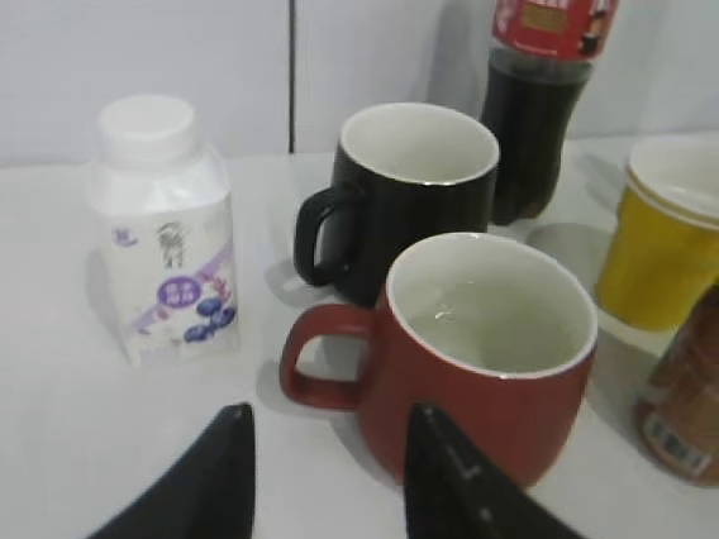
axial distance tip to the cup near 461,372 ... 8.1 cm
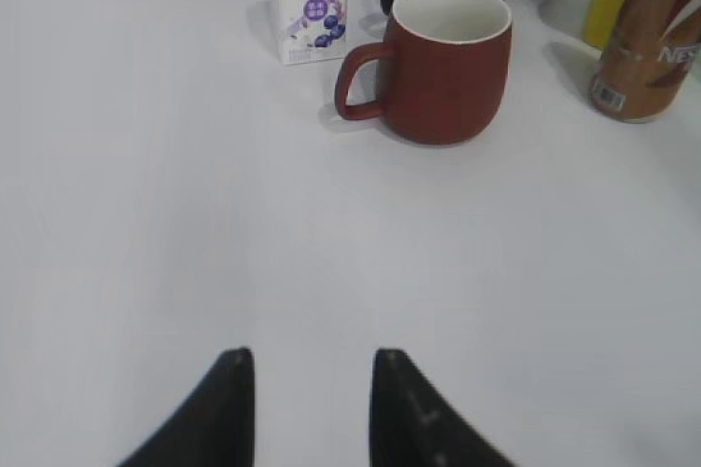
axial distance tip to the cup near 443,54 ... 30.2 cm
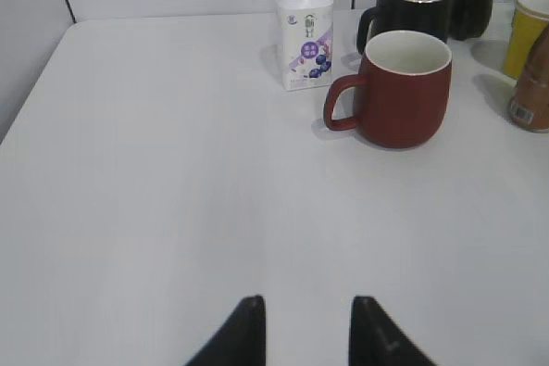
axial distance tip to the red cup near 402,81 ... 30.1 cm
